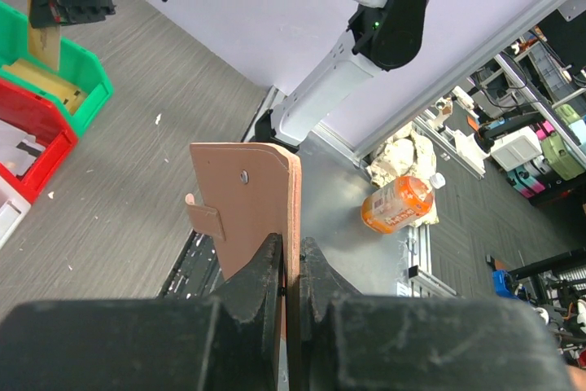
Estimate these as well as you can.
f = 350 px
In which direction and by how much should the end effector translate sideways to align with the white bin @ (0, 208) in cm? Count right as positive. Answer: -34.5
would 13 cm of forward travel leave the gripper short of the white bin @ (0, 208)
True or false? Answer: True
